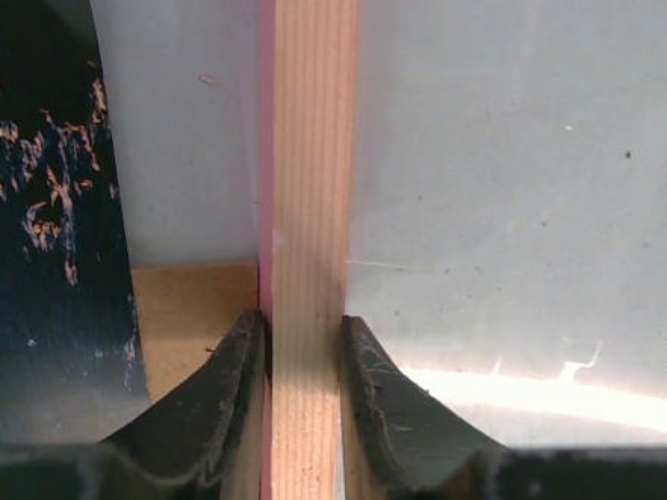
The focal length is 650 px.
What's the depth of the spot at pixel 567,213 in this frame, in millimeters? approx. 170mm
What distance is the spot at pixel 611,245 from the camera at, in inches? approx. 7.0in
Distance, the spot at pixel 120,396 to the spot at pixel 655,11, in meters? approx. 0.157m
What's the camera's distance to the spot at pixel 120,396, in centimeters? approx. 15.2cm
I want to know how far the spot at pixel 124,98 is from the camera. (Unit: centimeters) approx. 13.2cm
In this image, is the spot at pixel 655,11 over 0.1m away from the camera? yes
